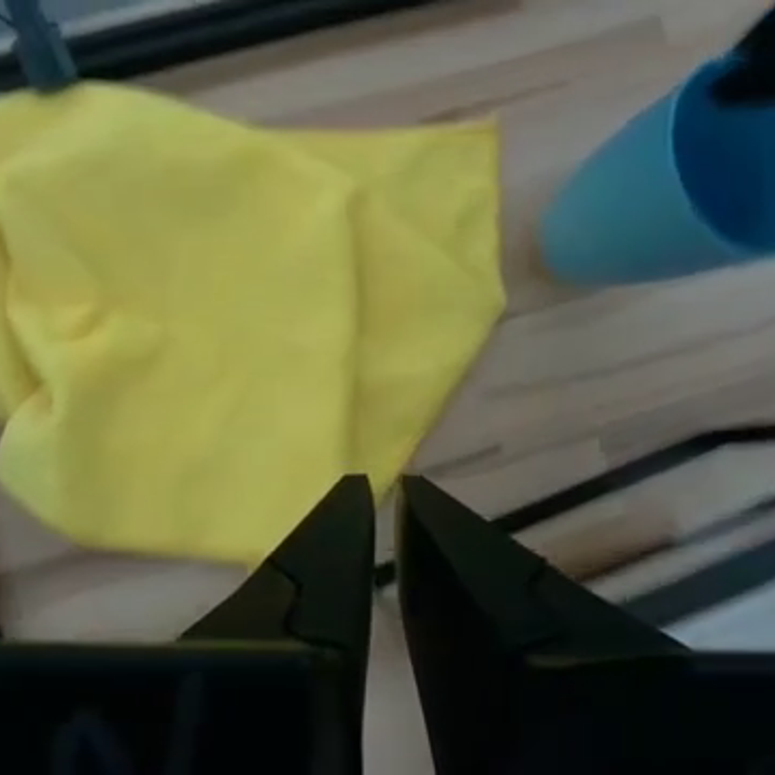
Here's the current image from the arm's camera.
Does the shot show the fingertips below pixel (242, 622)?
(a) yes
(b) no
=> b
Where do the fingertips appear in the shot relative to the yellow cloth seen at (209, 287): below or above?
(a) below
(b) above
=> a
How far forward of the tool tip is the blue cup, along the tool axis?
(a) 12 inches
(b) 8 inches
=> b
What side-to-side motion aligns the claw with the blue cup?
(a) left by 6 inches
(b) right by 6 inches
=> b
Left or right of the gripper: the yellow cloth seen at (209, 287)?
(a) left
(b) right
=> a
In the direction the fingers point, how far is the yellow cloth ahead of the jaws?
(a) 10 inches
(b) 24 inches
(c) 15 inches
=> a
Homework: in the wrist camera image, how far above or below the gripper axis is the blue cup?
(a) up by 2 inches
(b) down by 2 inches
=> a
